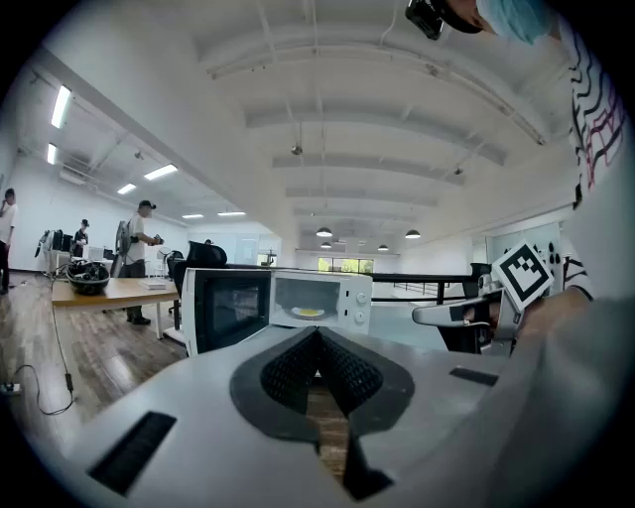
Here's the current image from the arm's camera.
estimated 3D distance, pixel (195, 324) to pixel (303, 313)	18.9 inches.
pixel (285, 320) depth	24.3 inches.
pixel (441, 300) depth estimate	48.2 inches.
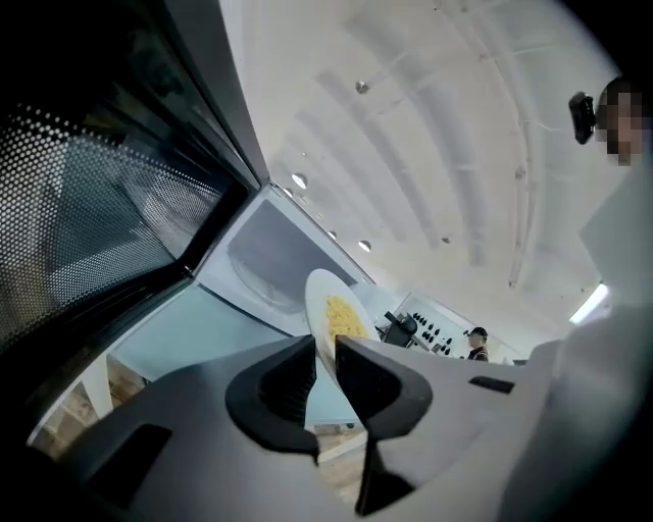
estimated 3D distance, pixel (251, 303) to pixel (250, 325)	2.0 inches.
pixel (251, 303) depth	12.1 inches.
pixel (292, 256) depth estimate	13.4 inches.
